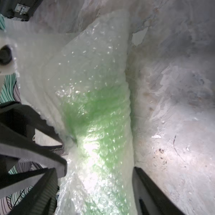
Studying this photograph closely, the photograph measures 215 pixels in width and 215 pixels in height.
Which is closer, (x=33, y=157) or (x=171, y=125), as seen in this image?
(x=33, y=157)

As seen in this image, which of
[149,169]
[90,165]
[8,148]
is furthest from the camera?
[149,169]

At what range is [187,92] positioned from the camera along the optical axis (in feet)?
0.422

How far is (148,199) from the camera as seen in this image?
0.253 ft

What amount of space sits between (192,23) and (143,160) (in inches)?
5.89

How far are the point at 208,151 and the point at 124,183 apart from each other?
8.8 centimetres

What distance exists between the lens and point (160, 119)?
0.148 meters

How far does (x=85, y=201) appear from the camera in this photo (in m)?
0.153

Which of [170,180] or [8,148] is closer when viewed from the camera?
[8,148]

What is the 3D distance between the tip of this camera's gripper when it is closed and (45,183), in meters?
0.035

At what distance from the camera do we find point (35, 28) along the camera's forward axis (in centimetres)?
28.5

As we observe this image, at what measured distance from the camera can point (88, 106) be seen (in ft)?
0.416

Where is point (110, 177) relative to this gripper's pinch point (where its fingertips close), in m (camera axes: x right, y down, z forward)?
(0.014, 0.023, 0.043)

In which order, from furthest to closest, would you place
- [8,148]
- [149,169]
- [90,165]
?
[149,169]
[90,165]
[8,148]

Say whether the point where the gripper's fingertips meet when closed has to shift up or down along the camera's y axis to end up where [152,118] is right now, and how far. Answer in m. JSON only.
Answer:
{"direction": "up", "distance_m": 0.038}

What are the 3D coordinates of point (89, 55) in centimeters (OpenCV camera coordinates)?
(-1.9, -5.0, 12.2)

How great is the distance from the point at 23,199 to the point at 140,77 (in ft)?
0.484

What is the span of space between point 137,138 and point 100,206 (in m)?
0.091

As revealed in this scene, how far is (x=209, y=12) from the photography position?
0.356 feet

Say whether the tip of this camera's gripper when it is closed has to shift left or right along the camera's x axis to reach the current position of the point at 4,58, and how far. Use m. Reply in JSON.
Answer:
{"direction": "left", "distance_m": 0.074}

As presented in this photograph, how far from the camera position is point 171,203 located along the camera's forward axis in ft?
0.223

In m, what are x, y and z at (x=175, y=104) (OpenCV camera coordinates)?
(0.070, -0.003, 0.136)

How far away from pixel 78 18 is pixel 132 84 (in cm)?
13.6

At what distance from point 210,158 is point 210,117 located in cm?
3.8

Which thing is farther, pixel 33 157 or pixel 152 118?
pixel 152 118

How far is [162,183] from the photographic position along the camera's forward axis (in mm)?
164

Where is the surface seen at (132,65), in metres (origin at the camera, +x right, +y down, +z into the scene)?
(0.029, -0.048, 0.154)
